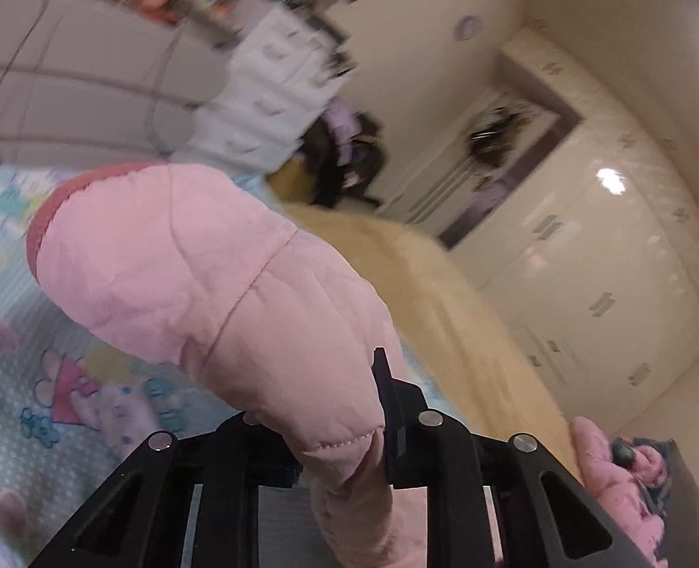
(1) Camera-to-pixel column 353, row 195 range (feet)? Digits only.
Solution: 6.4
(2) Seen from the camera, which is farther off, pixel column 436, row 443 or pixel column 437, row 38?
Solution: pixel column 437, row 38
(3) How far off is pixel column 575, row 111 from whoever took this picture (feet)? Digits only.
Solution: 6.0
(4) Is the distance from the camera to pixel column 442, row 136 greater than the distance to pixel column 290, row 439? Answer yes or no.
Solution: Yes
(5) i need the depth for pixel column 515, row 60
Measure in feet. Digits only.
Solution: 6.6
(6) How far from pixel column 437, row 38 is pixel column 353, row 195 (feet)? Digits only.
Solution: 4.3
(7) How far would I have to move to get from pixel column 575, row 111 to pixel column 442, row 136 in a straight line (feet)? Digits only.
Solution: 4.8
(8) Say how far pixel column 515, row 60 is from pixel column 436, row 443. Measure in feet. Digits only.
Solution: 10.5
